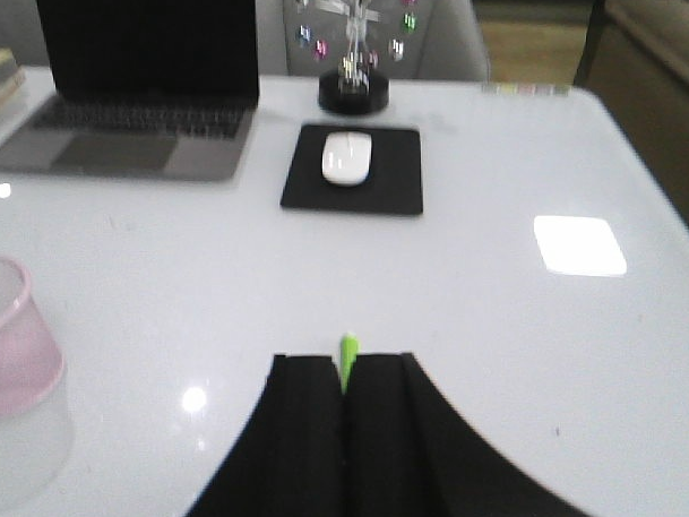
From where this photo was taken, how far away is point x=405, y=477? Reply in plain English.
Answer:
It's roughly 8.3 cm from the lens.
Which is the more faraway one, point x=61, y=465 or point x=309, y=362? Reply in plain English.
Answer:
That's point x=61, y=465.
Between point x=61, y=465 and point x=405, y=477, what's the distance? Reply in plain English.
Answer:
40.2 cm
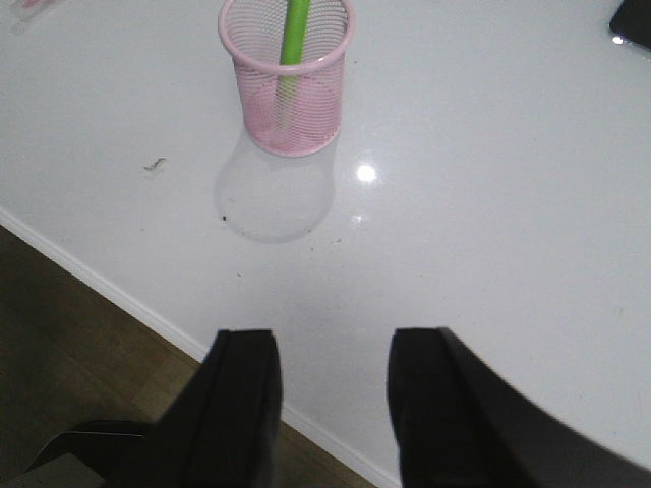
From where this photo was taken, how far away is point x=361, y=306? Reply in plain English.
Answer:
It's roughly 35.0 cm from the lens.
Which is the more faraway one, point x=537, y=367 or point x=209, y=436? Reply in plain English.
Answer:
That's point x=537, y=367.
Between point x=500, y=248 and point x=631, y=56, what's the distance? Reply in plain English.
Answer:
23.7 cm
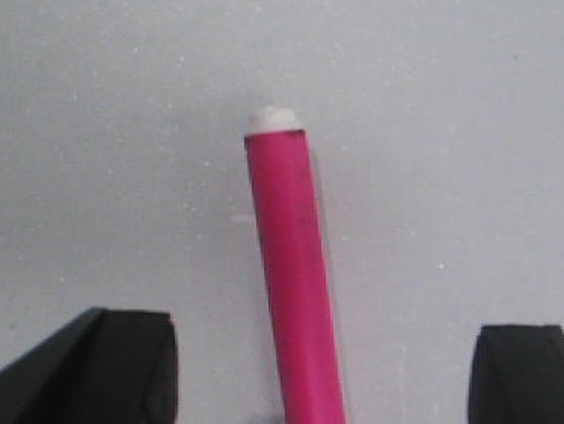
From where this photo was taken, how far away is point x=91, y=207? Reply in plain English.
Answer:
It's roughly 20.0 cm from the lens.
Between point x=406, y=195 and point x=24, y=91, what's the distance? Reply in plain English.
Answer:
10.4 cm
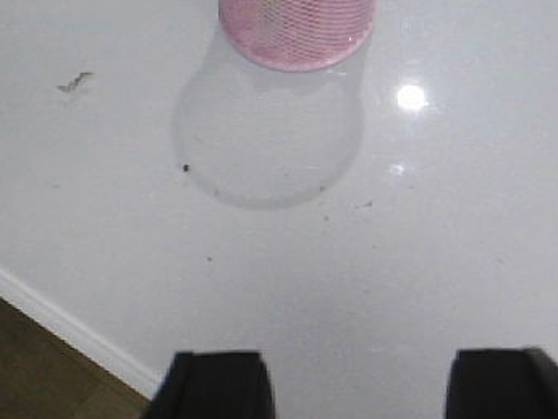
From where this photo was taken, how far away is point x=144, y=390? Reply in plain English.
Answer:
It's roughly 34.1 cm from the lens.
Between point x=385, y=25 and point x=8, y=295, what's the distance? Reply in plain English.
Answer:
22.4 cm
